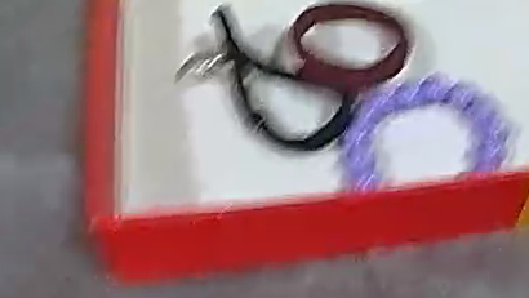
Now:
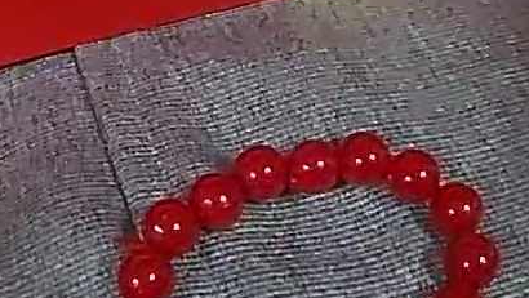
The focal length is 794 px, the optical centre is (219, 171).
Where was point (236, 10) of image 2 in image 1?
[480, 237]
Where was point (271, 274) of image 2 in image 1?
out of view
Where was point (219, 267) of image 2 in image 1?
out of view
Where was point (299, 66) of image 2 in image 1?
[524, 287]
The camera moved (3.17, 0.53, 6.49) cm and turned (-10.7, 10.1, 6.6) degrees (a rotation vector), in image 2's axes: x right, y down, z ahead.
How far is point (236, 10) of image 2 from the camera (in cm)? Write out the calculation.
In image 1: (480, 237)
Lens distortion: too large to triangulate
Depth by eye: about 16.8 cm
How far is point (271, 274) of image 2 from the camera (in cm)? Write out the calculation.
In image 1: out of view, so can't triangulate
Depth by eye: about 13.3 cm
